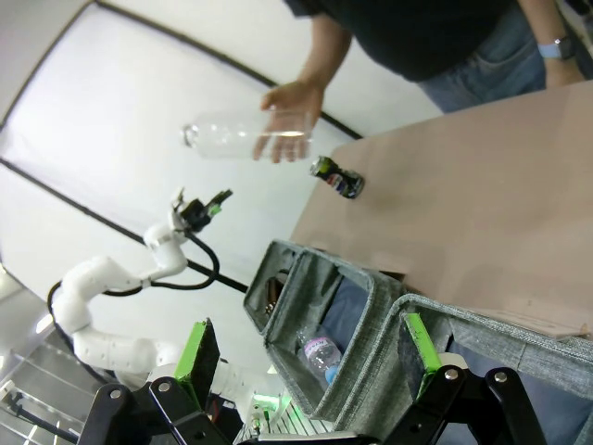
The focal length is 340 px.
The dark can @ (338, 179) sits 3ft from the camera.
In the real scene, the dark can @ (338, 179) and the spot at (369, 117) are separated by 4ft, point to point.
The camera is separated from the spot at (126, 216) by 5ft.
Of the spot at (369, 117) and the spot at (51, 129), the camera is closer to the spot at (51, 129).
